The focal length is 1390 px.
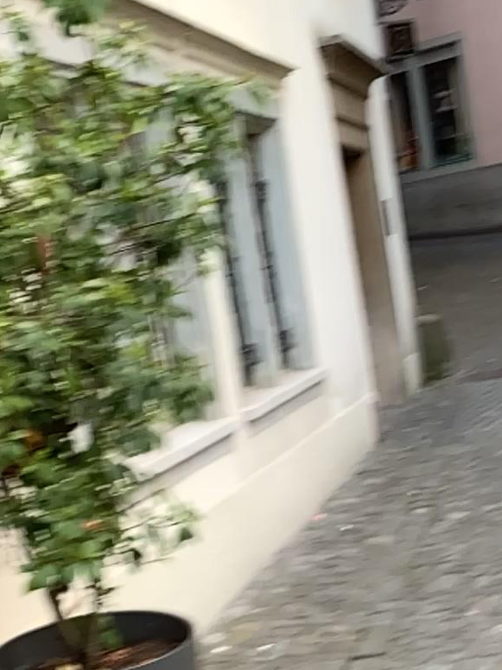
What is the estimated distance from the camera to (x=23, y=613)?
388 cm

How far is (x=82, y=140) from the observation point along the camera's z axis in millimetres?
2716

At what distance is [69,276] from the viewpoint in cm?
278

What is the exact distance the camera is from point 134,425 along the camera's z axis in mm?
3030

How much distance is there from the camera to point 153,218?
9.22ft
